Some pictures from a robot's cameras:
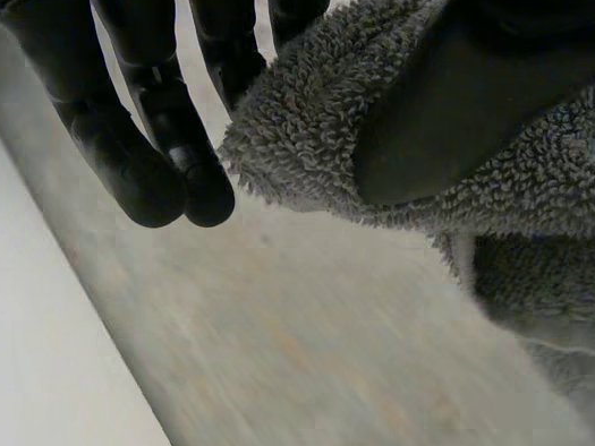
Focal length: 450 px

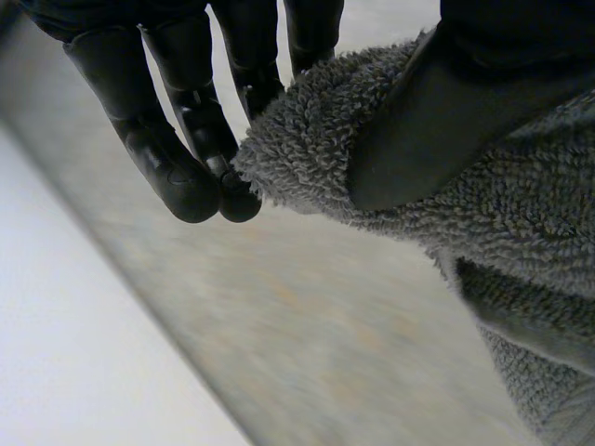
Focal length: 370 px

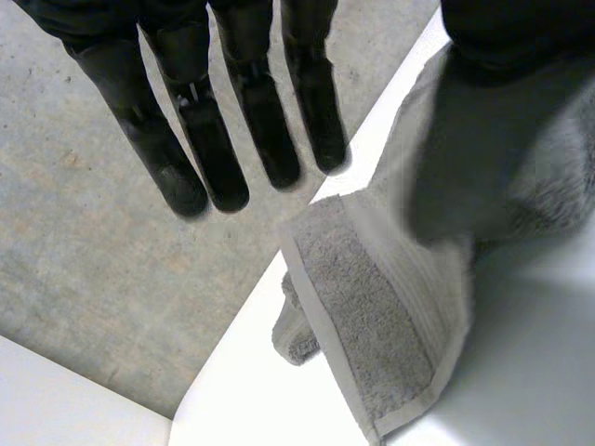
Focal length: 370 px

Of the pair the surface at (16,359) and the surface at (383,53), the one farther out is the surface at (383,53).
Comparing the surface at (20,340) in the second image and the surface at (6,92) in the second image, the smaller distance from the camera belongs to the surface at (20,340) in the second image.
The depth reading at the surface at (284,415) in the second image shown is 0.610 m.
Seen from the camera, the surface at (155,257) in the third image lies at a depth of 0.688 m.
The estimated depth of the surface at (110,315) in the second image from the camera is 0.652 m.
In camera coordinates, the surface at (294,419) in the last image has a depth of 0.295 m.
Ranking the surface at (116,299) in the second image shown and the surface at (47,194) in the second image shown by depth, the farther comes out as the surface at (47,194) in the second image shown.
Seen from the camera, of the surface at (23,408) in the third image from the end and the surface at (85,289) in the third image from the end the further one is the surface at (85,289) in the third image from the end.
